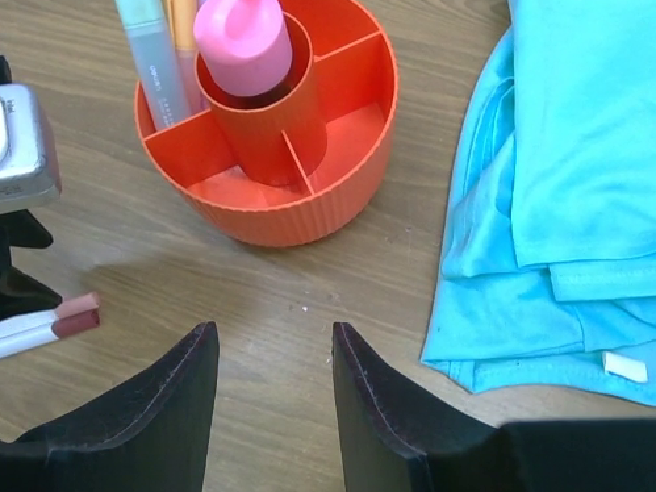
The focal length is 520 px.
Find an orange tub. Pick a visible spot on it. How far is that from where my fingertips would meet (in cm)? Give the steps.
Where the fingertips would meet: pixel (272, 335), depth ≈ 14.9 cm
Orange tub: pixel (283, 186), depth ≈ 34.5 cm
Forward = object depth - fingertip depth = 34.5 - 14.9 = 19.6 cm
Right of the fingertips ≈ -0.1 cm
Down from the fingertips ≈ -7.4 cm
Total distance = √(forward² + right² + down²) = √(19.6² + (-0.1)² + (-7.4)²) = 21.0 cm
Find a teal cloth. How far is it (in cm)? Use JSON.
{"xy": [575, 258], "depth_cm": 31.2}
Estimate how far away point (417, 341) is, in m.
0.334
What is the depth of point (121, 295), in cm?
37.0
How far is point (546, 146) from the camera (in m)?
0.332
